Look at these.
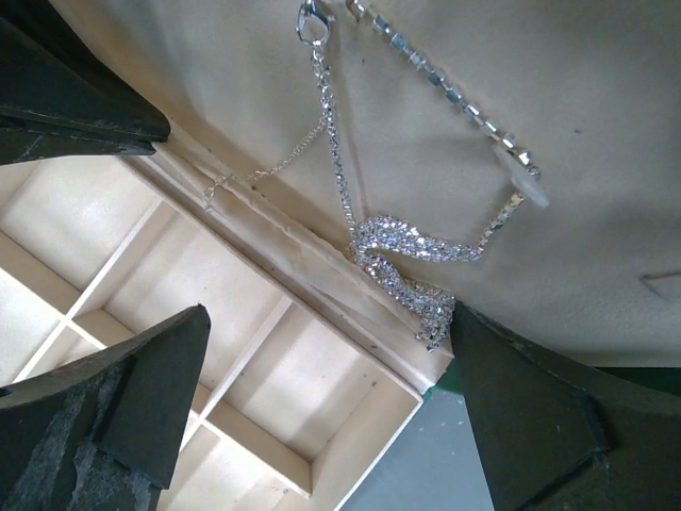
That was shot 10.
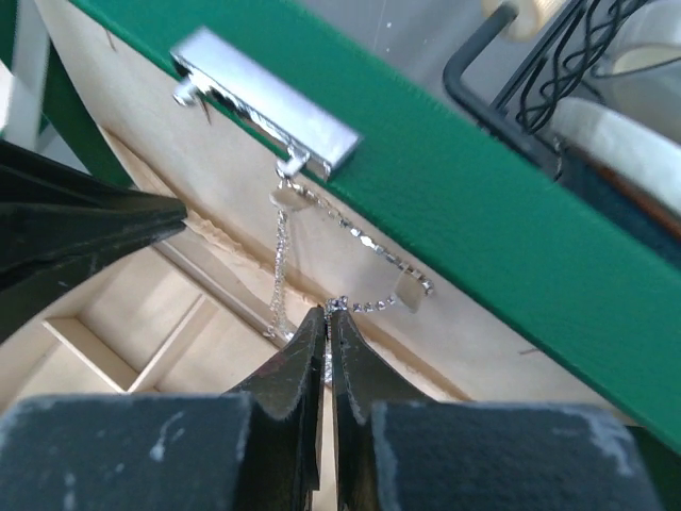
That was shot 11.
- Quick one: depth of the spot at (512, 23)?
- 9.9 centimeters
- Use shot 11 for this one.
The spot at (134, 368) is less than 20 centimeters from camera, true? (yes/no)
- no
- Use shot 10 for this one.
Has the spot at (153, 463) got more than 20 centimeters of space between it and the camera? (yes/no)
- no
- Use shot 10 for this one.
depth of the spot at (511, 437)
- 10.1 centimeters
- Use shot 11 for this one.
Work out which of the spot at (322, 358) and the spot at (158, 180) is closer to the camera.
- the spot at (322, 358)
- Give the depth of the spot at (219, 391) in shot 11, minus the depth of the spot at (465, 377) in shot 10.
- 13.3 centimeters
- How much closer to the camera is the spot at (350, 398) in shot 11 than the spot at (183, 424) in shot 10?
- 5.3 centimeters
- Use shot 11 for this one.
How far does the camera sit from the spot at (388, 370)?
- 8.9 centimeters
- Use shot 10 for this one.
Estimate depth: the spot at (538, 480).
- 8.8 centimeters
